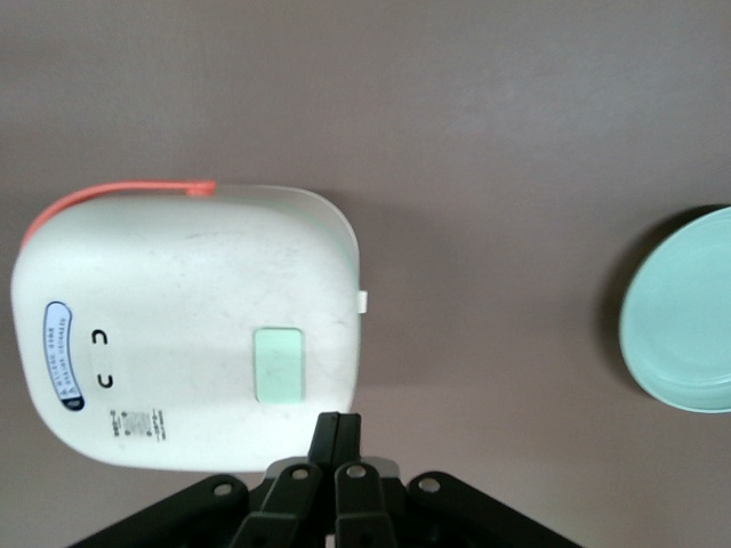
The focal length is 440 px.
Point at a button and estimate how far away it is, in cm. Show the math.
Location: (278, 365)
Endpoints: (254, 365), (304, 365)
Span in the image = 304 - 254 = 50 px
Physical span ≈ 2.7 cm
Distance from the camera = focal length · physical span / span in the image = 440 · 2.7 / 50 = 23.8 cm
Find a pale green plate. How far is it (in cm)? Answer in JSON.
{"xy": [685, 314], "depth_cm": 41.0}
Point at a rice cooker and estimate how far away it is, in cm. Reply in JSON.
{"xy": [184, 321], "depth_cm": 22.6}
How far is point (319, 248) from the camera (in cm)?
22.7
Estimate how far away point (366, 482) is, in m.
0.112
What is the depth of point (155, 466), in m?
0.257
